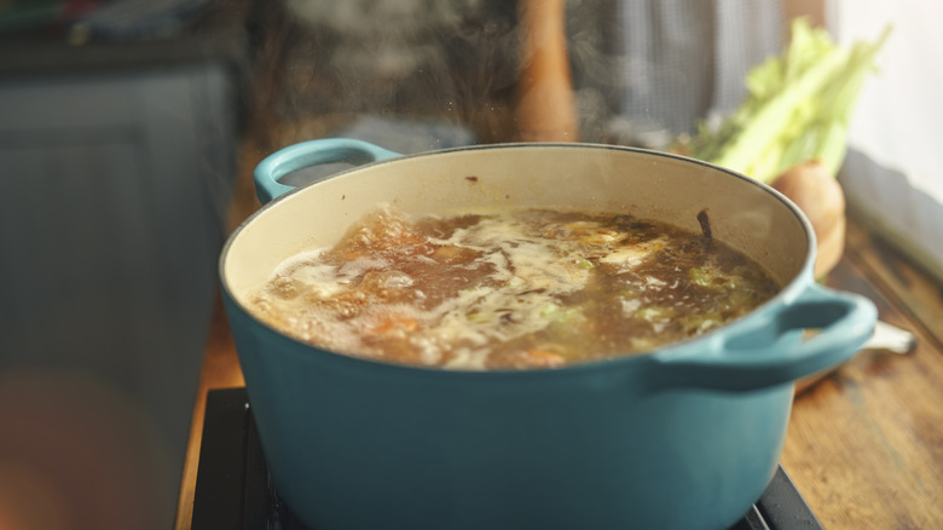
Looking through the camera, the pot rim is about 491 millimetres away.
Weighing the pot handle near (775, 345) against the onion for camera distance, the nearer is the pot handle.
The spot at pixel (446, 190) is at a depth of 728 millimetres.
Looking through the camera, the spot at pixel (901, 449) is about 751 millimetres away.
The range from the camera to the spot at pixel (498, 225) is 733 millimetres.
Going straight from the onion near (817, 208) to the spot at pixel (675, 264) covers 209 millimetres.
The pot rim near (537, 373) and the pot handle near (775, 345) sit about 109 millimetres from each other.
